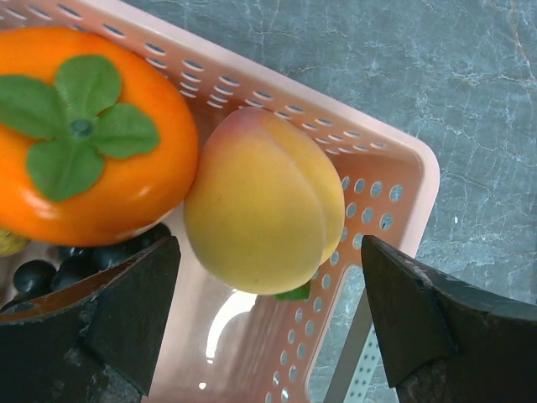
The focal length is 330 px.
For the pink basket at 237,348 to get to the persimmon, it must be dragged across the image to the left.
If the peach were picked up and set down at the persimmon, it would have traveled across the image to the left.
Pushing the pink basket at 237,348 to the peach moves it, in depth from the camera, closer
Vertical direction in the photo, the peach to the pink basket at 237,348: down.
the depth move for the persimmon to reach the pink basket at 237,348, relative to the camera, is farther
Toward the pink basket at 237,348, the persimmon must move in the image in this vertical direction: down.
